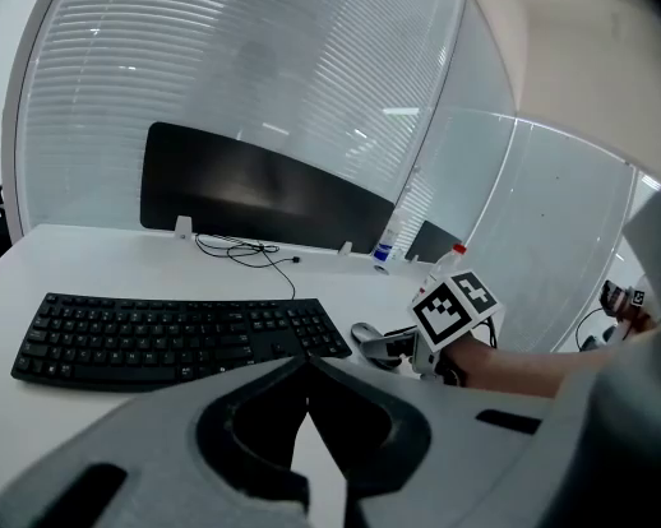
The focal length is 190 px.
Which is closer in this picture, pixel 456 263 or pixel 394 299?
pixel 456 263

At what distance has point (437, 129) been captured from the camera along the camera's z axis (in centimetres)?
71.2

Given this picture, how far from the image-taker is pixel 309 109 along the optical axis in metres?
0.427

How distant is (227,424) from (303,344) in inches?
9.04

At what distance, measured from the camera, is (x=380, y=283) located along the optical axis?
0.636m

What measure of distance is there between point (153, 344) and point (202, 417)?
0.639 ft

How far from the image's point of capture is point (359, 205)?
0.645 m

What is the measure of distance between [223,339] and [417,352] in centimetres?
24.7

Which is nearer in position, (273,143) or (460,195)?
(273,143)

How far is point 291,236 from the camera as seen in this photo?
567mm

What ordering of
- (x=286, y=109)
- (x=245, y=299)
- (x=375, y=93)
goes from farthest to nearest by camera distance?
(x=375, y=93) → (x=286, y=109) → (x=245, y=299)

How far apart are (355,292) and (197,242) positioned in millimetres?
414

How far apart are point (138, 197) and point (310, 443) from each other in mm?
557

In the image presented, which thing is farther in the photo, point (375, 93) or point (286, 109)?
point (375, 93)

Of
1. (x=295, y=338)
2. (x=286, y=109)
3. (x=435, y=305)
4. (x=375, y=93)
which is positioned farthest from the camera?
(x=375, y=93)

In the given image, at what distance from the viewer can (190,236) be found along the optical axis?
1.288 feet

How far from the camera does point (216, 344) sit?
0.195 meters

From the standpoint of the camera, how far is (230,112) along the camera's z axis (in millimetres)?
336

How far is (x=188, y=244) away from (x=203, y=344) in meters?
0.300

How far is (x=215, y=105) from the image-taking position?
0.309 meters

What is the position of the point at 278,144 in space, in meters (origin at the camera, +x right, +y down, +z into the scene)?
(-0.126, -0.309, 0.437)

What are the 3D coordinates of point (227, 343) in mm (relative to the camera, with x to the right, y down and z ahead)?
(-123, 98, 203)

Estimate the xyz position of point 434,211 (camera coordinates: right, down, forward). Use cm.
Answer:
(57.6, -28.9, 99.7)
